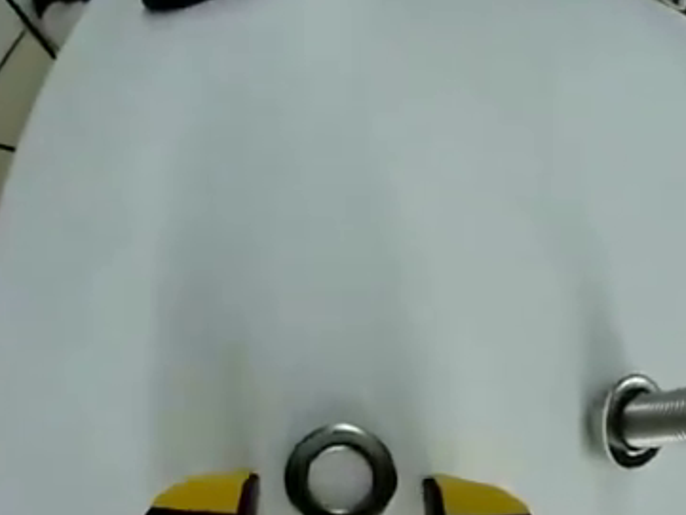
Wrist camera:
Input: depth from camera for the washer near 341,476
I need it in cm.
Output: 11.6 cm
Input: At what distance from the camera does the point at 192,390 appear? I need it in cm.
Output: 12.6 cm
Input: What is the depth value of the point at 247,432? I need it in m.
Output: 0.121 m
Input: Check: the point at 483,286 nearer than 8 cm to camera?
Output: no
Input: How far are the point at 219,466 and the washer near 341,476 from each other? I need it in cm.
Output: 4.1 cm
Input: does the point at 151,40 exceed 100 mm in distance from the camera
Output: yes
